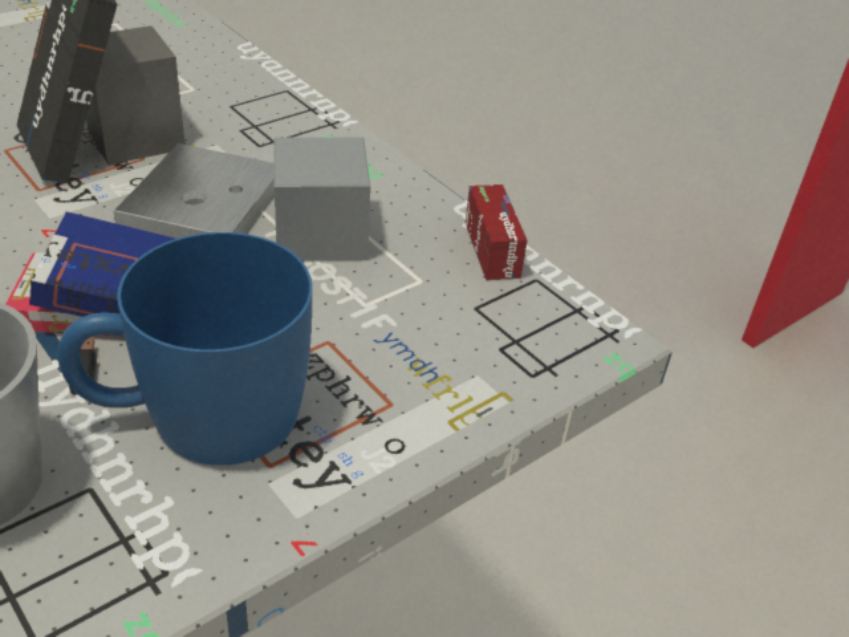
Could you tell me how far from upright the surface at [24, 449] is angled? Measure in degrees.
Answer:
9 degrees
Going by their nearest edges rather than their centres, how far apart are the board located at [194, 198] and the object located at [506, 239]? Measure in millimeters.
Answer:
129 millimeters
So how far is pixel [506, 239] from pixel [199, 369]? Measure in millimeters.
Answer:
226 millimeters
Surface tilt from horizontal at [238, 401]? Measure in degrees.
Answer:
86 degrees
